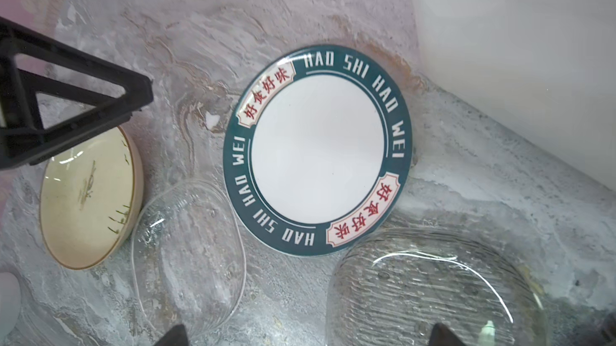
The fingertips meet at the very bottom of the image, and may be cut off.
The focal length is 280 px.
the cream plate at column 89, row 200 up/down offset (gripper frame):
10 centimetres down
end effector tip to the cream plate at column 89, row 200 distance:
40 centimetres
